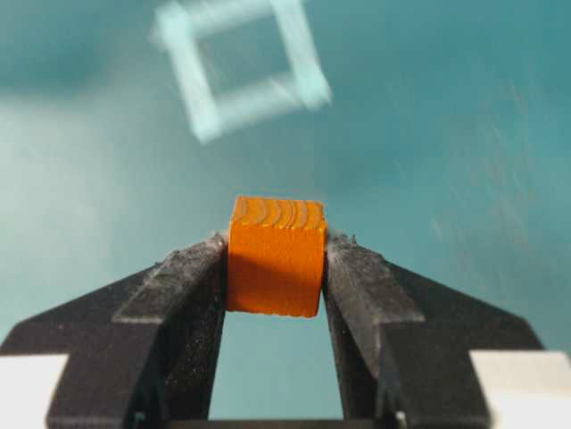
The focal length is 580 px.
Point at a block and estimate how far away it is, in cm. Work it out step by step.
Position in the image: (275, 257)
Endpoints: (272, 314), (280, 199)
Span in the image = sqrt((280 - 272)**2 + (314 - 199)**2) = 115 px
Actual span ~ 2.8 cm
Depth = focal length * actual span / span in the image = 580 * 2.8 / 115 = 14.1 cm
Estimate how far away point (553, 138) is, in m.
0.261
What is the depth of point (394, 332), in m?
0.086
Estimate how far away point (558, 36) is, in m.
0.262
